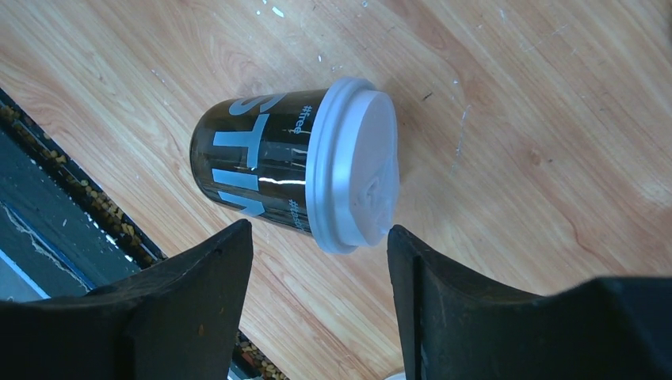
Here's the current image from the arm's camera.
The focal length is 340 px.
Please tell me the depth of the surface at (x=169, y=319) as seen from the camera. 0.075 meters
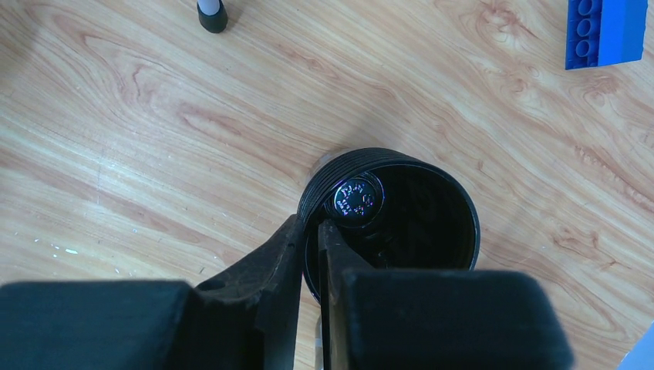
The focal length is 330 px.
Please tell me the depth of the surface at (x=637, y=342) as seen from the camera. 0.384 meters
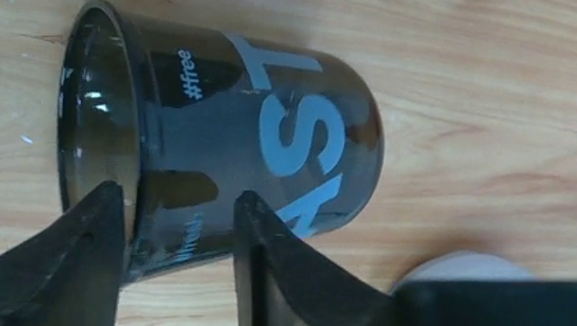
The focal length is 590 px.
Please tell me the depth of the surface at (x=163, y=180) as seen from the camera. 0.144 meters
